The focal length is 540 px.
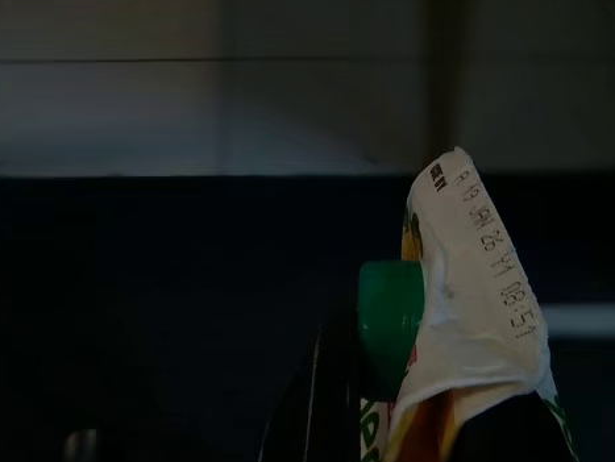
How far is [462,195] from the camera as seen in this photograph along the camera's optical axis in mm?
85

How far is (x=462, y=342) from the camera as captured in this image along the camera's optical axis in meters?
0.070

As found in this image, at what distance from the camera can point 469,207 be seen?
0.271 ft

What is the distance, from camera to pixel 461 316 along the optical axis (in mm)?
72

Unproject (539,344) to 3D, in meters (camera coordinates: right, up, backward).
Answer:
(0.029, -0.014, -0.066)

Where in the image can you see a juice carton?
(474, 338)

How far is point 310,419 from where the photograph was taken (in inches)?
2.75

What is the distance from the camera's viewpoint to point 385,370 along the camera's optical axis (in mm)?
82

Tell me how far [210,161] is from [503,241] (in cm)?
68.3

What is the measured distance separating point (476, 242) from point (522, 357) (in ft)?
0.062

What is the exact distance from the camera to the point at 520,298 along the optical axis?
6.9 centimetres

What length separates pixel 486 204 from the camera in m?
0.081

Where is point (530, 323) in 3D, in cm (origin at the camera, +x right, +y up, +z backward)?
(2.9, -1.2, -6.7)

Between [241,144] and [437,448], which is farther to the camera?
[241,144]

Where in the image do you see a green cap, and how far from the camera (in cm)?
(389, 327), 8.1 cm
